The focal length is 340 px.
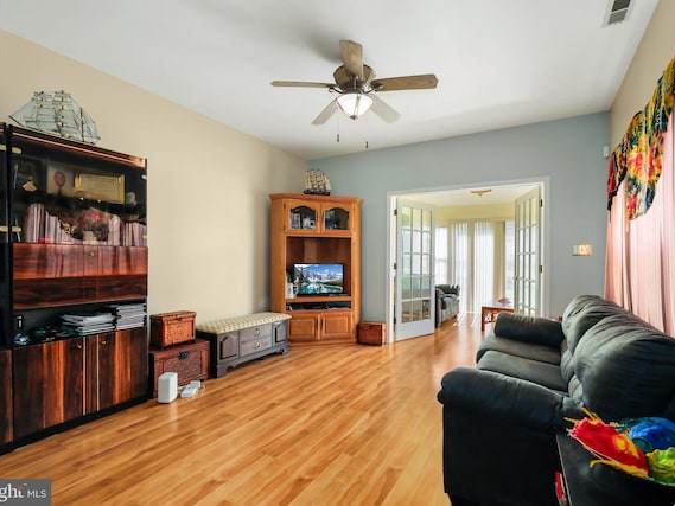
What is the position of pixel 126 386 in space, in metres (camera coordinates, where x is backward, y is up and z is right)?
(-2.78, -1.07, -1.68)

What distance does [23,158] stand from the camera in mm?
2291

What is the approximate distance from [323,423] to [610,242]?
120 inches

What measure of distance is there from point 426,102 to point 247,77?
68.6 inches

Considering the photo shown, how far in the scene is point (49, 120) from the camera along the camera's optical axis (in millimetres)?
2440

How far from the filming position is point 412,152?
4728mm

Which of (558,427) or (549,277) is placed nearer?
(558,427)

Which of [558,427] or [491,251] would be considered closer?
[558,427]

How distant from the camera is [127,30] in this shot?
2426 millimetres

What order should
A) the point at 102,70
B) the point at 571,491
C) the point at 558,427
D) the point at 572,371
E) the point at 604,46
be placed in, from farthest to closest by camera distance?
the point at 102,70 > the point at 604,46 > the point at 572,371 > the point at 558,427 > the point at 571,491

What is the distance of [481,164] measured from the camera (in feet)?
13.9

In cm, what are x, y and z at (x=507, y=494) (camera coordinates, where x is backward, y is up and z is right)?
(-152, -110, 78)

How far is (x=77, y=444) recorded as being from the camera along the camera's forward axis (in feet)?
7.48

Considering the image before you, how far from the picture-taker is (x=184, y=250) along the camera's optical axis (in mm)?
3652

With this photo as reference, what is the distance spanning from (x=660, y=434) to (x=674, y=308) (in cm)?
88

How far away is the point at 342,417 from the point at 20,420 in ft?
6.84

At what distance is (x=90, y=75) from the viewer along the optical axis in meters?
2.90

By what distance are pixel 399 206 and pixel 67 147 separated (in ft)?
12.5

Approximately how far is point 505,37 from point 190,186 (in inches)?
126

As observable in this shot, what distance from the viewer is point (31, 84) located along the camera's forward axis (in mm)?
2592

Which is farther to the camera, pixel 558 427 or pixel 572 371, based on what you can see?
pixel 572 371

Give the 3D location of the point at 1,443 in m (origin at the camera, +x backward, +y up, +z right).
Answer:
(-2.14, -1.16, -2.03)

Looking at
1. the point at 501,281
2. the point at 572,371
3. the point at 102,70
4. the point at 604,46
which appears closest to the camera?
the point at 572,371
